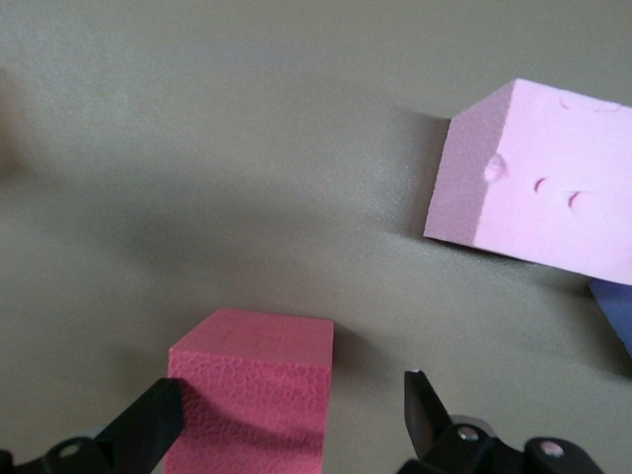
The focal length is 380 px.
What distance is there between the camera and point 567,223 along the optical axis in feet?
0.44

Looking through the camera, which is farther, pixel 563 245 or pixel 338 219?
pixel 338 219

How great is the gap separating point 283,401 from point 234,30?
170mm

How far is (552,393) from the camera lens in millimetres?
195

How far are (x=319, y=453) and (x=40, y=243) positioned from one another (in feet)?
0.56

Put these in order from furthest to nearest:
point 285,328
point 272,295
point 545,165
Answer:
point 272,295 > point 285,328 > point 545,165

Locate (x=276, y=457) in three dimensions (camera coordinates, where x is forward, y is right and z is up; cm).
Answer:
(13.7, -1.5, -7.9)

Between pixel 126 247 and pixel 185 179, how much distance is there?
0.05 metres

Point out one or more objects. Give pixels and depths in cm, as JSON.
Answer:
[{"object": "cube", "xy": [252, 396], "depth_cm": 13.6}]

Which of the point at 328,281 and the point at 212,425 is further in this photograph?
the point at 328,281

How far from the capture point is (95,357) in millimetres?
198

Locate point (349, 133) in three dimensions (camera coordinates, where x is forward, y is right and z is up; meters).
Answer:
(0.188, 0.015, 0.052)

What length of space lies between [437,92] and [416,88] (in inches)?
0.43

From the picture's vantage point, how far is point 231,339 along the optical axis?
6.06 inches

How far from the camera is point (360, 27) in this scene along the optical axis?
0.606 feet

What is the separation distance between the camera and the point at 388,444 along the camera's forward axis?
198mm

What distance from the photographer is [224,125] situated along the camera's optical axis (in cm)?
18.9

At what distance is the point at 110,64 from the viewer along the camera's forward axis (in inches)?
7.39
